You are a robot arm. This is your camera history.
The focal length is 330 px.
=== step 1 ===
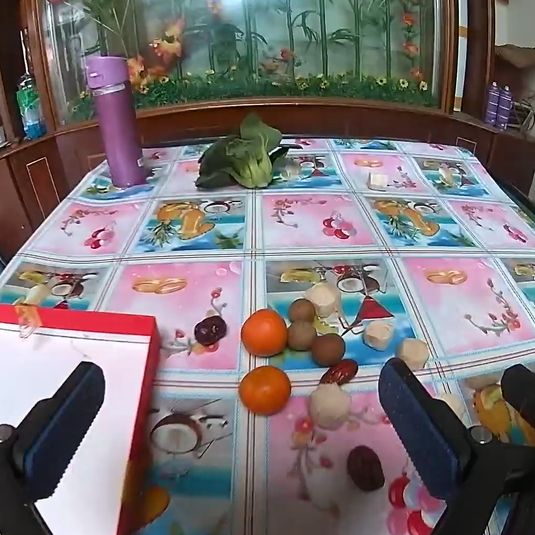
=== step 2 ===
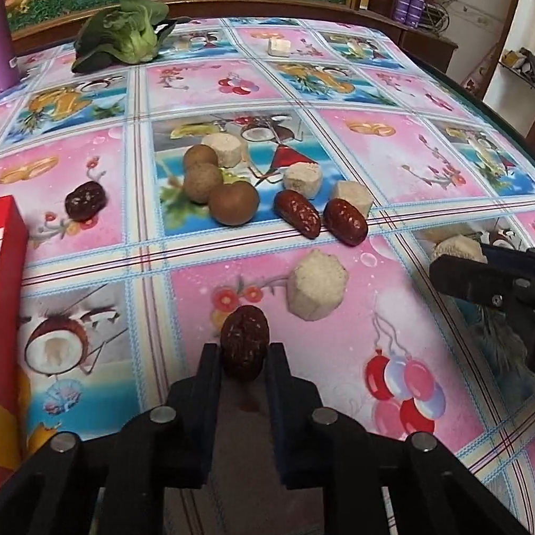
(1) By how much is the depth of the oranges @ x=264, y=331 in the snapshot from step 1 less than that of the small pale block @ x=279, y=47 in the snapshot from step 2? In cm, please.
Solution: 13.0 centimeters
